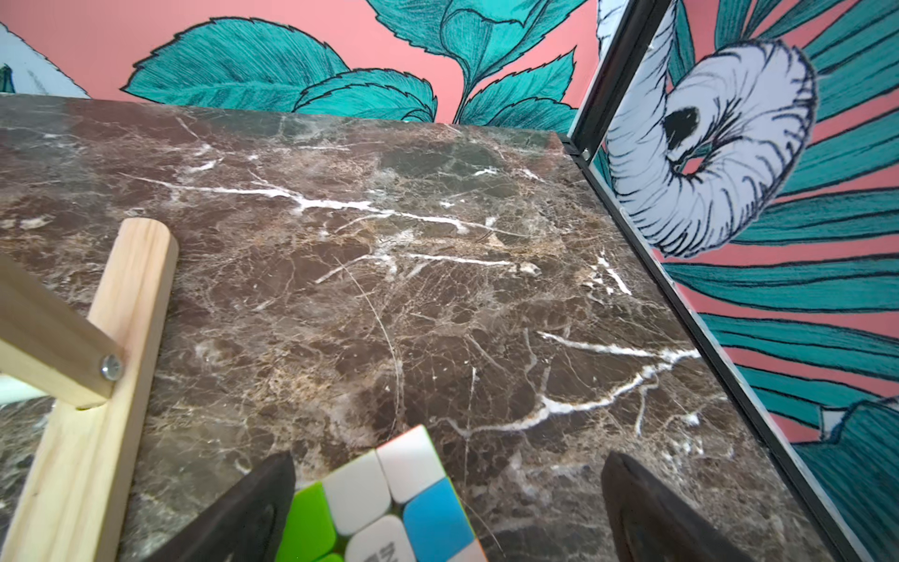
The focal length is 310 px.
Which direction and how far sideways to align the fingertips with the multicoloured puzzle cube? Use a full sentence. The lateral shift required before the jaws line up with the multicoloured puzzle cube is 2.0 centimetres left.
Along the tool's up/down axis, how far is the multicoloured puzzle cube from the gripper's pointing line? Use a full sentence. According to the wrist camera, the multicoloured puzzle cube sits relative to the claw's center line at 1.5 centimetres down.
